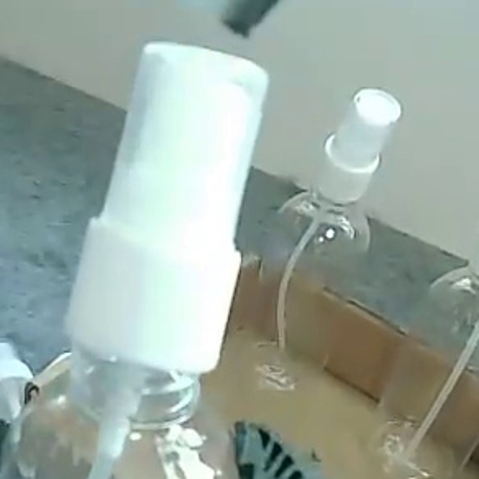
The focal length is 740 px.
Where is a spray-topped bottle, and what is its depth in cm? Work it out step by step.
Location: (315, 246)
Edge pixels: (284, 204), (368, 235)
Size in pixels = √((368 − 284)² + (235 − 204)²) = 90 px
Actual size ≈ 3.7 cm
Depth = focal length × actual size / size in pixels = 740 × 3.7 / 90 = 30.4 cm
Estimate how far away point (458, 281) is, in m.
0.277
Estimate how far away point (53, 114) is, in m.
0.578
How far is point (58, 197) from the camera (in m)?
0.475
